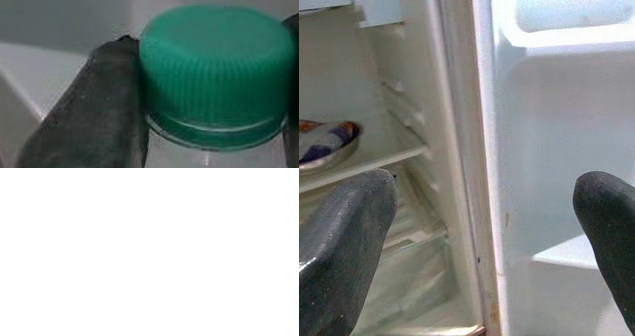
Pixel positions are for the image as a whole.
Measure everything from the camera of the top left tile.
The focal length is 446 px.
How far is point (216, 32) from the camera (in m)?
0.083
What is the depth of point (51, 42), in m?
0.299
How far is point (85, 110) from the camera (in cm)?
6.7
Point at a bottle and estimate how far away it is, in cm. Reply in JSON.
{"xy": [217, 122], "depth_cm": 7.8}
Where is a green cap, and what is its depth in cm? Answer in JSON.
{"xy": [217, 61], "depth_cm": 7.5}
